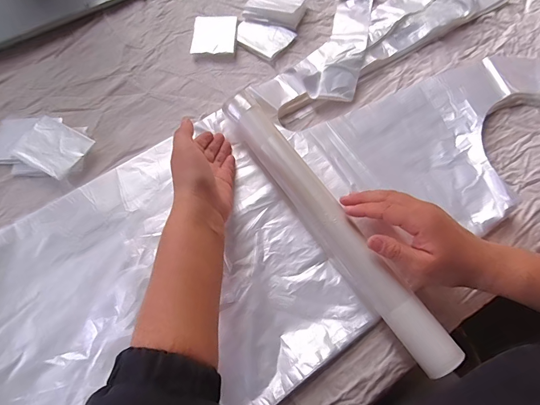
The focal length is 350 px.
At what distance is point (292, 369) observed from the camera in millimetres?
341

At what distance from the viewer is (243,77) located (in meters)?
0.487

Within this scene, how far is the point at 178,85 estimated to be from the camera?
1.570 ft

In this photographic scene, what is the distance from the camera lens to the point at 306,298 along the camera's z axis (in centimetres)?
37.4

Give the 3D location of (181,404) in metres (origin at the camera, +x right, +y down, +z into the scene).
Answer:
(-0.053, 0.119, 0.209)

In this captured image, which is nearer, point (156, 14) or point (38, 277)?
point (38, 277)

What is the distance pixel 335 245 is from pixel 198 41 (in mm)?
355

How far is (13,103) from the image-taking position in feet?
1.523

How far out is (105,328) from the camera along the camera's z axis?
1.125ft

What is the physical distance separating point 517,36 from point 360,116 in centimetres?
28.5

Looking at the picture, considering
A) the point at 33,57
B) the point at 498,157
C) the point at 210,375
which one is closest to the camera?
the point at 210,375

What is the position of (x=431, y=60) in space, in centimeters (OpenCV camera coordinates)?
(23.0, -20.3, 50.2)

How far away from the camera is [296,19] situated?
514 millimetres

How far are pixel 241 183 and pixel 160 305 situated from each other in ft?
0.639

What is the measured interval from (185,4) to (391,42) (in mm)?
322

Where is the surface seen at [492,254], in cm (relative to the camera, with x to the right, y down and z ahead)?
(19.7, 4.6, 31.8)

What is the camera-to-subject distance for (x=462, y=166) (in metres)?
0.425

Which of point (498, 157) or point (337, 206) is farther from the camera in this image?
point (498, 157)

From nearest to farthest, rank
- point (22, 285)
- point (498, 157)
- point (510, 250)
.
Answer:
point (510, 250) → point (22, 285) → point (498, 157)

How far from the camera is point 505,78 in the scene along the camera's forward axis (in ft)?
1.548

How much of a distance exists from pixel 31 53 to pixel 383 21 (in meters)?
0.520

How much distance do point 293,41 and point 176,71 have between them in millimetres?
178

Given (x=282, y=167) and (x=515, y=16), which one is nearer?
(x=282, y=167)
